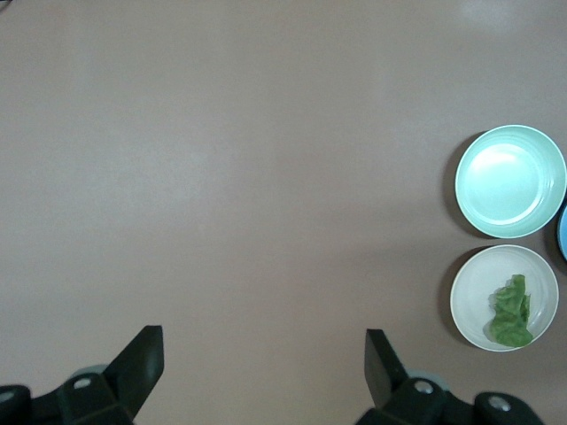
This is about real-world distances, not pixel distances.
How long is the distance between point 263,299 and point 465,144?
0.460 metres

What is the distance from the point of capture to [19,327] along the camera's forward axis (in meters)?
0.626

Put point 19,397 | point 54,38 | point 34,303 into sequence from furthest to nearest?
point 34,303 → point 54,38 → point 19,397

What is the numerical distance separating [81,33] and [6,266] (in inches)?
17.09

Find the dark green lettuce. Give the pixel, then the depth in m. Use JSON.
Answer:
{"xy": [512, 311], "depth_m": 0.605}

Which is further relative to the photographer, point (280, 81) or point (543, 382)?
point (543, 382)

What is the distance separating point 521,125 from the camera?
614 millimetres

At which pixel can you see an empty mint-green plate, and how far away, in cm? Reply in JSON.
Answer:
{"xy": [510, 181], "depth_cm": 61.1}

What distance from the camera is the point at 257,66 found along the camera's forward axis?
0.594 meters

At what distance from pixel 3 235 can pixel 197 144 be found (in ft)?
1.261

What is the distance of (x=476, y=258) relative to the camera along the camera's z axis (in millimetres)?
611

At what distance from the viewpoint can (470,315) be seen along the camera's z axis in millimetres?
636

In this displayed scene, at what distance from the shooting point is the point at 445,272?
0.632 metres

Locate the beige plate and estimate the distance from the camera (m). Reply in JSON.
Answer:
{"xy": [473, 292], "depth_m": 0.633}

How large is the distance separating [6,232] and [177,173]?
326 mm

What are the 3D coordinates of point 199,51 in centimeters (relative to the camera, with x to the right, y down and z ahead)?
(-15.0, -28.5, 59.0)

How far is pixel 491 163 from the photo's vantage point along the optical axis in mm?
607

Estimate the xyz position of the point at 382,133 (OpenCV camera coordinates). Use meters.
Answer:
(0.170, -0.147, 0.608)

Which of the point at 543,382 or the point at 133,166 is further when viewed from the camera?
the point at 543,382

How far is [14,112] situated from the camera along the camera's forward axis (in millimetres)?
592
